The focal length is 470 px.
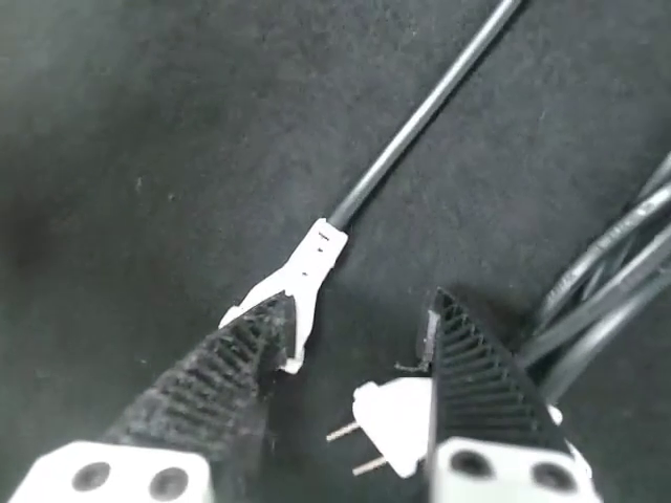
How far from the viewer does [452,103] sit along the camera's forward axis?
0.120 meters

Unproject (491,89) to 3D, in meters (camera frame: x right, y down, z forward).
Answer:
(0.040, -0.039, 0.119)

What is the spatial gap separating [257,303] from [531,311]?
0.238 ft

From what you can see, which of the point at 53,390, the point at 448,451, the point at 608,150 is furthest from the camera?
the point at 53,390

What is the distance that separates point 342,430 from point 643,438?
83 millimetres

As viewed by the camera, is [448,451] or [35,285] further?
[35,285]

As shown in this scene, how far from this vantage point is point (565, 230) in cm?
12.4

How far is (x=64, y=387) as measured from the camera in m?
0.140

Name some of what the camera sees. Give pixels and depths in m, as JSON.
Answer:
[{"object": "plug", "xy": [299, 282], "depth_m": 0.127}]

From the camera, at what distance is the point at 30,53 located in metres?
0.125

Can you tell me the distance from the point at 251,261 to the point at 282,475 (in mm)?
64

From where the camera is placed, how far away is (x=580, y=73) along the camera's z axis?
11.7 centimetres

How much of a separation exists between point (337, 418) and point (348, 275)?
4.2 cm

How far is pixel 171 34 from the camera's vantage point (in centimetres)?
12.2

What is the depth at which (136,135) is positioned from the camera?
127 millimetres

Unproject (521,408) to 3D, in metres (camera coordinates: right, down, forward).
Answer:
(0.035, 0.030, 0.087)

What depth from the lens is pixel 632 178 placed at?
12.0 centimetres

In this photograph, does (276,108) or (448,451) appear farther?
(276,108)
